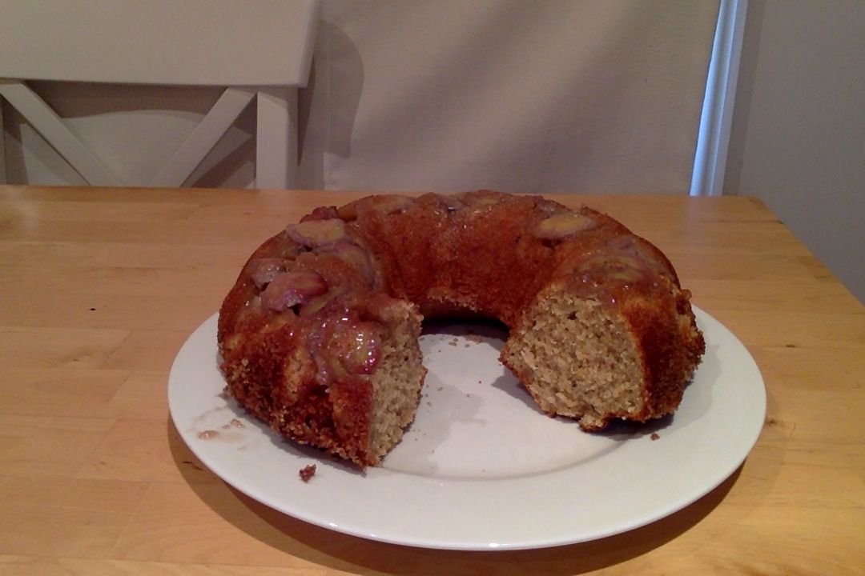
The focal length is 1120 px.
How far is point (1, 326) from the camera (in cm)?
70.5
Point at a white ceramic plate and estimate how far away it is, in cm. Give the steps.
Position in the image: (484, 452)
Edge pixels: (194, 452), (756, 438)
Size in pixels = √((756 - 194)² + (452 - 438)²) = 562 px
True size ≈ 27.6 cm
Distance = focal length × true size / size in pixels = 1120 × 27.6 / 562 = 55.0 cm
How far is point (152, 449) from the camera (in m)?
0.579
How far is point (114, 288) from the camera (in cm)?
76.4
